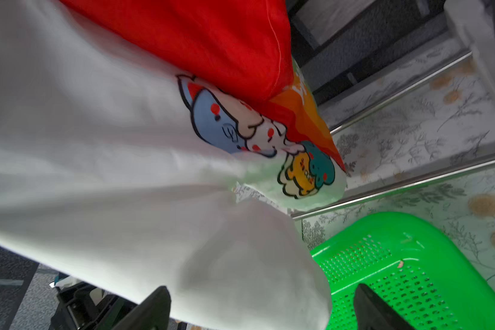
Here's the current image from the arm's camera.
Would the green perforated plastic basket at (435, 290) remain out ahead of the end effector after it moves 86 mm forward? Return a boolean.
True
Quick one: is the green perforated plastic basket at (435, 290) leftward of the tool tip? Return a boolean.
False
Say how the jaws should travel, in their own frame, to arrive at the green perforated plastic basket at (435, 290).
Right: 223 mm / down: 142 mm / forward: 111 mm
